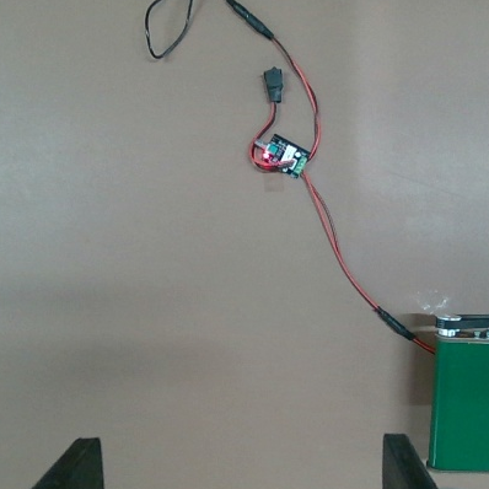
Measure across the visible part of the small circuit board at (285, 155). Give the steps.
Physical span ~ 5.0 cm
Edges: (266, 145), (304, 166)
Span in the image = sqrt((304 - 266)**2 + (166 - 145)**2) = 43 px
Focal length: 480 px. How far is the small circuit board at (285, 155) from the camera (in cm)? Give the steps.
Distance from the camera = focal length * physical span / span in the image = 480 * 5.0 / 43 = 55.8 cm
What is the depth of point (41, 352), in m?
0.588
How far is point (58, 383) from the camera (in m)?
0.592
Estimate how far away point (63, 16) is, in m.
0.549
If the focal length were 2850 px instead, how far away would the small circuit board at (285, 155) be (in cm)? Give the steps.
Distance from the camera = focal length * physical span / span in the image = 2850 * 5.0 / 43 = 331.4 cm
